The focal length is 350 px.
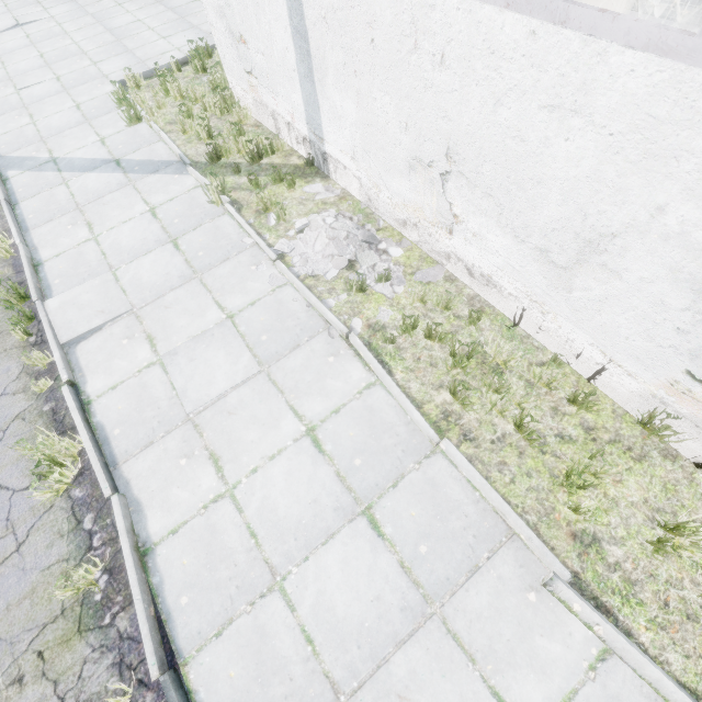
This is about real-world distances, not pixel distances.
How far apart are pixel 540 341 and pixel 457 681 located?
3392 mm

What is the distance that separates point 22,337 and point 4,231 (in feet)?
8.97

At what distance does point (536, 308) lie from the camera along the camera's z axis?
3.95 m

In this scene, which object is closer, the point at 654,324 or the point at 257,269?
the point at 654,324

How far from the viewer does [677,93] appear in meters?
2.08

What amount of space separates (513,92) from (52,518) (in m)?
5.91

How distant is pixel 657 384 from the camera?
10.7ft

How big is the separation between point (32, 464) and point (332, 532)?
138 inches

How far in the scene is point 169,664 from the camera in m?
2.99

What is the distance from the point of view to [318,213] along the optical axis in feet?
18.7

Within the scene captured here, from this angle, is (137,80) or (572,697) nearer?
(572,697)

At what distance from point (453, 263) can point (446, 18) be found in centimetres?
247

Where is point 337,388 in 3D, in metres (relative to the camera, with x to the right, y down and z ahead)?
(-0.16, 0.44, 4.12)

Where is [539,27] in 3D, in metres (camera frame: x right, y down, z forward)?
(1.31, -2.25, 2.45)

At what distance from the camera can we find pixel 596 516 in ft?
9.89

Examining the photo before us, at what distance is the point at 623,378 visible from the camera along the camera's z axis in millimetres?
3533

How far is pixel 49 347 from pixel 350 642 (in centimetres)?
513

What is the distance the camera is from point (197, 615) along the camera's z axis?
10.3ft

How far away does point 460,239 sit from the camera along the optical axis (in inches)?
171

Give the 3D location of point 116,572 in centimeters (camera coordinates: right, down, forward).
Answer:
(-225, 212, 337)

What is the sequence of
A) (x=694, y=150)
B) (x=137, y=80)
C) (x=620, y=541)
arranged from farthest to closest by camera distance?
(x=137, y=80), (x=620, y=541), (x=694, y=150)

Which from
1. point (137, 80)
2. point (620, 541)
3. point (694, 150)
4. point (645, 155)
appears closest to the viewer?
point (694, 150)

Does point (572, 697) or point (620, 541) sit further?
point (620, 541)
